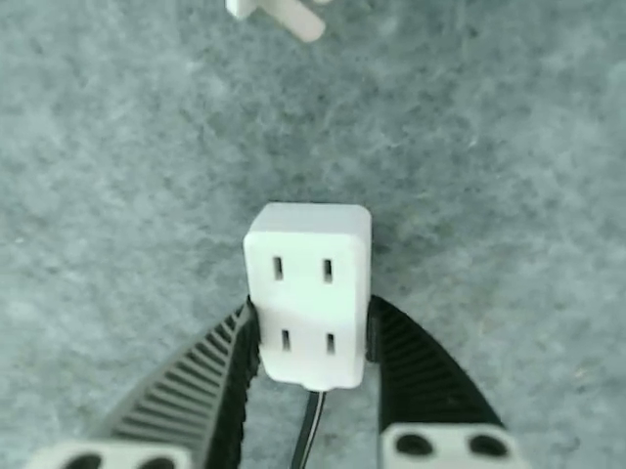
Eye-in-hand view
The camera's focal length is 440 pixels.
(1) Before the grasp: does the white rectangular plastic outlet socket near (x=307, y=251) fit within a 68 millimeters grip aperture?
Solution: yes
